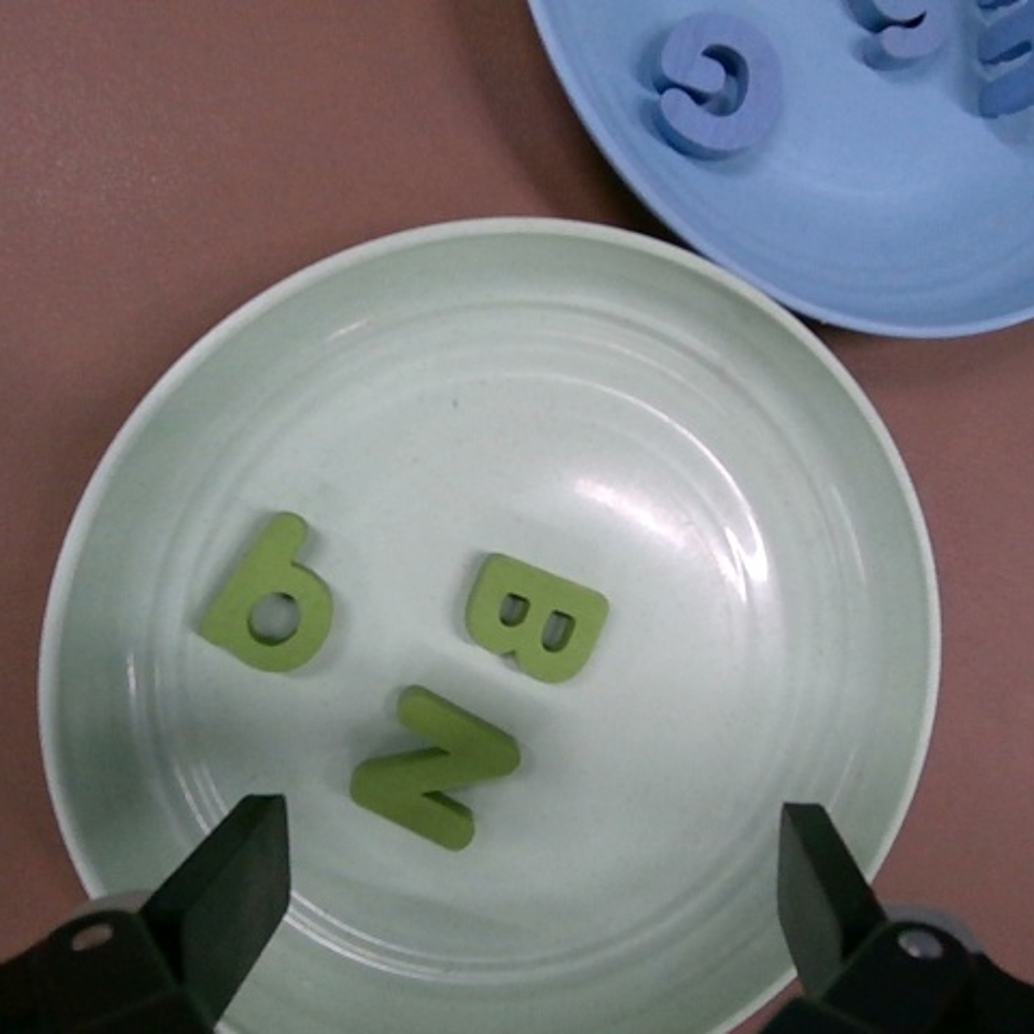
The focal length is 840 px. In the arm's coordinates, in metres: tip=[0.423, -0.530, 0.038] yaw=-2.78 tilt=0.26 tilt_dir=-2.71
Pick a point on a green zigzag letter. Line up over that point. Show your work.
Green zigzag letter: at (401, 787)
Going straight down, the gripper lands at: (508, 783)
Offset right in the picture ≈ -0.025 m
Offset up in the picture ≈ 0.001 m
Picture right, in the arm's axes = (cos(yaw), sin(yaw)) = (cos(-2.78), sin(-2.78)) = (-0.935, -0.354)
Picture up, in the arm's axes = (-sin(yaw), cos(yaw)) = (0.354, -0.935)
Move = offset right × picture right + offset up × picture up = -0.025 × (-0.935, -0.354) + 0.001 × (0.354, -0.935) = (0.024, 0.008) m
Target = tip + move = (0.423, -0.530) + (0.024, 0.008) = (0.447, -0.522) m
Distance to move = √(0.024² + 0.008²) = 0.025 m
Already lined up (within 0.02 m)? 0.025 ≥ 0.02, so no
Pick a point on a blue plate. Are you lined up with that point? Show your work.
Blue plate: at (890, 210)
Going straight down, the gripper lands at: (508, 783)
Offset right in the picture ≈ 0.106 m
Offset up in the picture ≈ 0.139 m
Picture right, in the arm's axes = (cos(yaw), sin(yaw)) = (cos(-2.78), sin(-2.78)) = (-0.935, -0.354)
Picture up, in the arm's axes = (-sin(yaw), cos(yaw)) = (0.354, -0.935)
Move = offset right × picture right + offset up × picture up = 0.106 × (-0.935, -0.354) + 0.139 × (0.354, -0.935) = (-0.050, -0.167) m
Target = tip + move = (0.423, -0.530) + (-0.050, -0.167) = (0.373, -0.697) m
Distance to move = √((-0.050)² + (-0.167)²) = 0.174 m
Lined up (within 0.02 m)? 0.174 ≥ 0.02, so no
